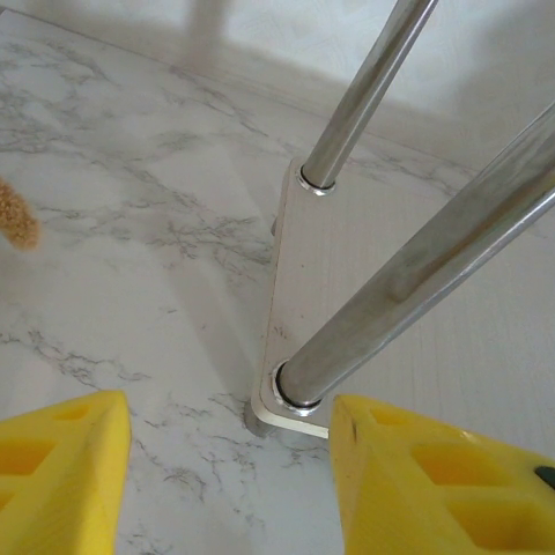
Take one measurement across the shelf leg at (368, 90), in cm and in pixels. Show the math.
Physical size ≈ 2.1 cm
Opposite edges: (351, 81), (382, 98)
Apparent size = √((382 − 351)² + (98 − 81)²) = 35 px
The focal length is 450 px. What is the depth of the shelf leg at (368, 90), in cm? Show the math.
Distance from the camera = focal length × physical size / apparent size = 450 × 2.1 / 35 = 27.0 cm
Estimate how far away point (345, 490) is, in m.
0.083
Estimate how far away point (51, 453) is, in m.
0.066
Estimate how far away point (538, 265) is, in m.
0.344
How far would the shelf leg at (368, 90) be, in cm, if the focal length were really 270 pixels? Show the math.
Distance from the camera = focal length × physical size / apparent size = 270 × 2.1 / 35 = 16.2 cm
